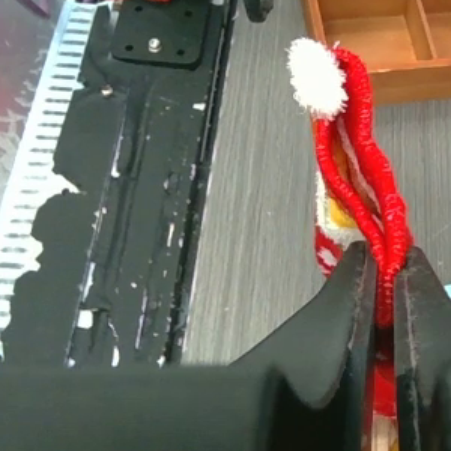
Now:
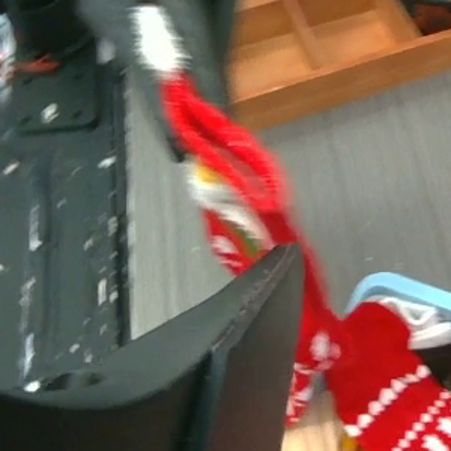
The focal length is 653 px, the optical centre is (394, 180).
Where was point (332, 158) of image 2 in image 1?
[422, 152]
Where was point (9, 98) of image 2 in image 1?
[117, 22]
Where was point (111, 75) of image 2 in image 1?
[222, 20]
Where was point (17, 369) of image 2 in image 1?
[76, 293]
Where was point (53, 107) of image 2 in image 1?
[158, 40]
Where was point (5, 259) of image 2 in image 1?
[83, 181]
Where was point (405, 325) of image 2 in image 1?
out of view
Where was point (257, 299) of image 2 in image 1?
on the gripper
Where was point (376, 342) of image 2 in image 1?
hidden
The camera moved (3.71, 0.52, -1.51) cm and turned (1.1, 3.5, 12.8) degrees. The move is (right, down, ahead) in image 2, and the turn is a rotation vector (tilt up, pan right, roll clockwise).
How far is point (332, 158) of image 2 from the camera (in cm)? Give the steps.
In image 1: (422, 152)
Lens distortion: small
Corrected for the turn = (422, 152) rotated by (-1.1, -3.5, -12.8) degrees = (377, 163)
Shift in x = 377 - 332 = 45 px
Pixels from centre = 377 - 394 = -17 px
Depth = (focal length · move right - pixels from centre · move ahead) / shift = (653 · 3.71 - (-17) · (-1.51)) / 45 = (2422.63 - 25.67) / 45 = 2396.96 / 45 = 53.3 cm
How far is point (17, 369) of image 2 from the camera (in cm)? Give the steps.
In image 1: (76, 293)
Lens distortion: too large to triangulate
Depth ≈ 43.3 cm
